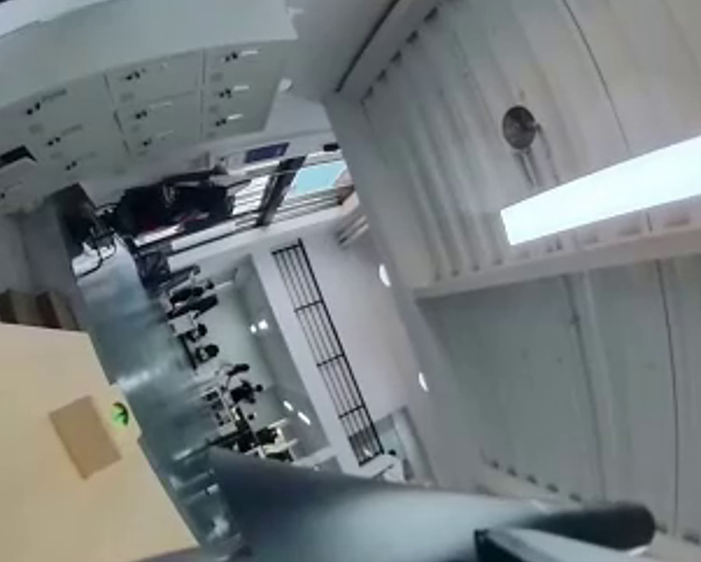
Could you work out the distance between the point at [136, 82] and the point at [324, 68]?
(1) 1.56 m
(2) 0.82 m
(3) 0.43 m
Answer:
1
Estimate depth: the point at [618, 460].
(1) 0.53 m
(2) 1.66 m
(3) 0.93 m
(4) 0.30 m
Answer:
2
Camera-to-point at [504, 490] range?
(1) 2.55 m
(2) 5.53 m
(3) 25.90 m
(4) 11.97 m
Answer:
1
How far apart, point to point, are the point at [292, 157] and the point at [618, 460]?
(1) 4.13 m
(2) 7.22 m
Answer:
1
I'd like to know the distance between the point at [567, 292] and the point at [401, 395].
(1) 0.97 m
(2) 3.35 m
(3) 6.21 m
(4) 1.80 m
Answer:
3
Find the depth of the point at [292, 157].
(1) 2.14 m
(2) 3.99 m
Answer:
2
